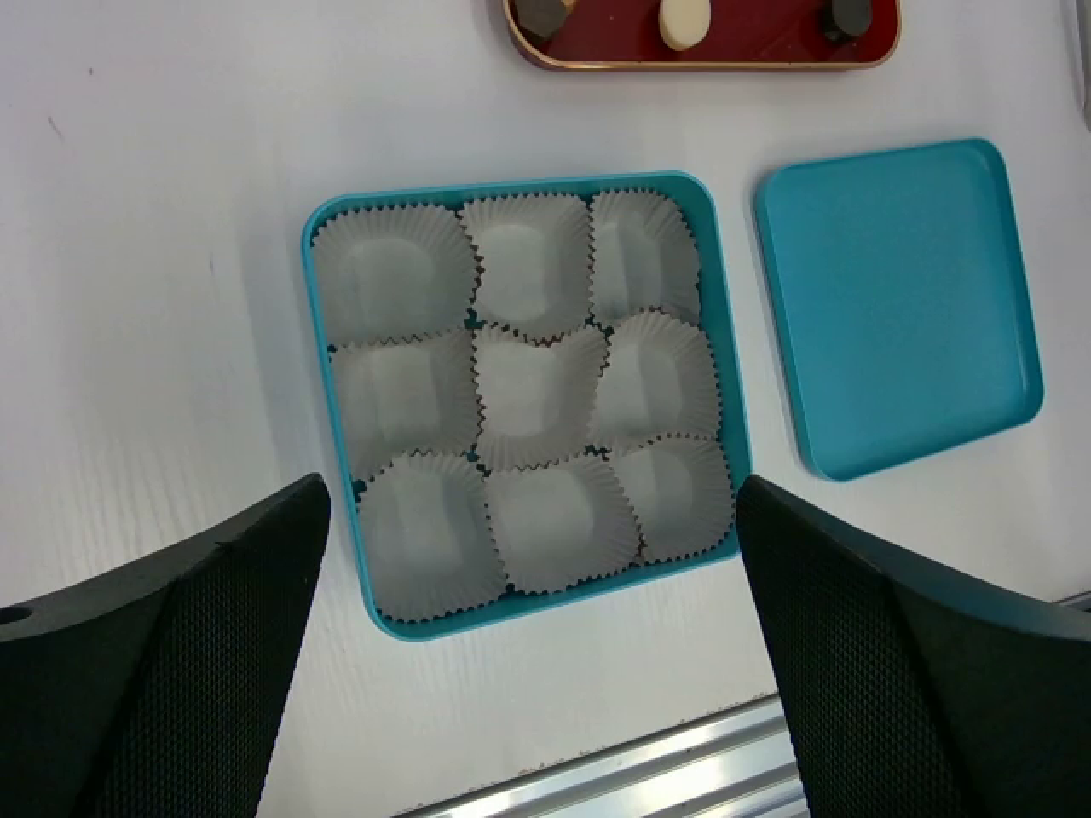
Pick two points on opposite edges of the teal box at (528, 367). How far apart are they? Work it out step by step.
Actual size ≈ 19.0 cm
Opposite edges: (500, 184), (566, 603)
Apparent size = √((566 − 500)² + (603 − 184)²) = 424 px
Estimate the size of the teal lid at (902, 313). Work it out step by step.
Actual size ≈ 18.7 cm
Opposite edges: (873, 153), (928, 455)
Apparent size = √((928 − 873)² + (455 − 153)²) = 307 px
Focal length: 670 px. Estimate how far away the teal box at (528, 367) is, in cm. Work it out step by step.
Depth = focal length × actual size / apparent size = 670 × 19.0 / 424 = 30.0 cm
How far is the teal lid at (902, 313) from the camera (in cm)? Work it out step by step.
Depth = focal length × actual size / apparent size = 670 × 18.7 / 307 = 40.8 cm
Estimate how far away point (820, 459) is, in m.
0.39
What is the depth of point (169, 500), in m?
0.29
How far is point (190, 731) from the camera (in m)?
0.09
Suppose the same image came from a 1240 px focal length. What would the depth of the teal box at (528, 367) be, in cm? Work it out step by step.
Depth = focal length × actual size / apparent size = 1240 × 19.0 / 424 = 55.6 cm
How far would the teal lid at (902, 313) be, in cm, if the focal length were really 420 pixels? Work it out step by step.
Depth = focal length × actual size / apparent size = 420 × 18.7 / 307 = 25.6 cm
